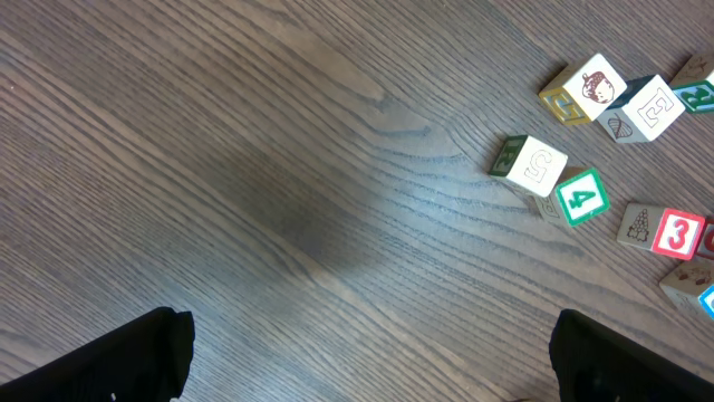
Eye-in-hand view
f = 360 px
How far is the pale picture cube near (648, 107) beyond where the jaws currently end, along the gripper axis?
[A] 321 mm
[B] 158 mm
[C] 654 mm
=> [B] 158 mm
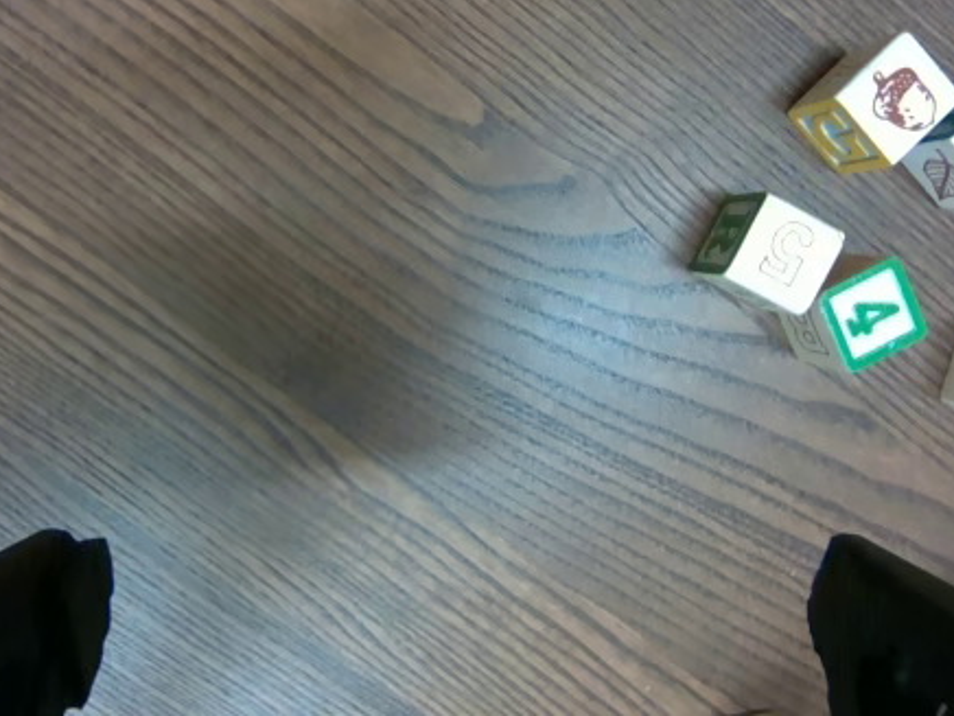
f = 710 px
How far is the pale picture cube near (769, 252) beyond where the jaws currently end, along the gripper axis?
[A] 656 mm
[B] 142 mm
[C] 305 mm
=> [B] 142 mm
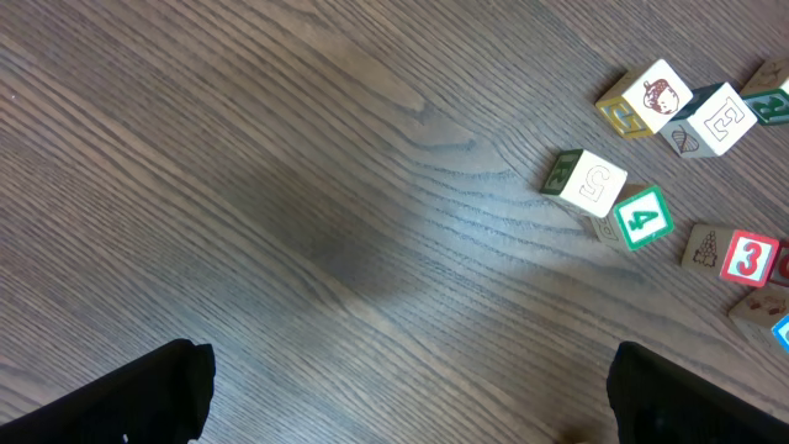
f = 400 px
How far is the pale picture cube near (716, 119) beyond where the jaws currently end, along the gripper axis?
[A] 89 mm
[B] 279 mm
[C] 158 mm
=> [C] 158 mm
